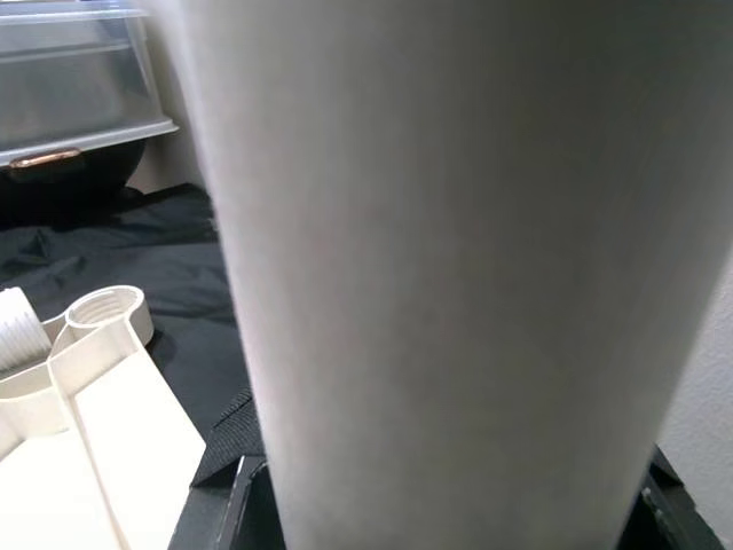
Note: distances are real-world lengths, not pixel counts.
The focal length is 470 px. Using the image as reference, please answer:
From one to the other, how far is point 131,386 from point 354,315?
0.276 m

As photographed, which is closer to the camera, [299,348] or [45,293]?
[299,348]

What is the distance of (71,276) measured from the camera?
437 mm

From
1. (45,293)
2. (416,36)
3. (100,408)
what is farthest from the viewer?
(45,293)

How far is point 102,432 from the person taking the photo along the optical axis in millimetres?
247

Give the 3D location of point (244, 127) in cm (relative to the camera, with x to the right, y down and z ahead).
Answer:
(-1.1, -1.3, 4.2)

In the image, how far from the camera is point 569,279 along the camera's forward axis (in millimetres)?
43

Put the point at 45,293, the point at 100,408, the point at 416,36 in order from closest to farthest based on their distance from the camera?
1. the point at 416,36
2. the point at 100,408
3. the point at 45,293

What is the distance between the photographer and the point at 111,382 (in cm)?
28.1

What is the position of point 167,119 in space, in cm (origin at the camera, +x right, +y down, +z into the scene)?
(-25.3, -19.5, 59.0)

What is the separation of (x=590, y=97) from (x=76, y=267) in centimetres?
51.3

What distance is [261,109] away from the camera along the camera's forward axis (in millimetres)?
40

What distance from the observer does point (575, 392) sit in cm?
4.9

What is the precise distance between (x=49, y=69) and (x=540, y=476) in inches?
24.76

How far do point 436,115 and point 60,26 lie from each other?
61.2 centimetres

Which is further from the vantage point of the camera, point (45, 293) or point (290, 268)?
point (45, 293)

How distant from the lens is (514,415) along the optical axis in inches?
1.96

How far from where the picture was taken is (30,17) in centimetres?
47.1

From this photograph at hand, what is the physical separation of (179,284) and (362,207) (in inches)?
16.05

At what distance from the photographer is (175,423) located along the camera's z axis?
0.828ft

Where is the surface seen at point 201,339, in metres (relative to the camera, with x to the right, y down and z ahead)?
(-0.123, 0.050, 0.345)
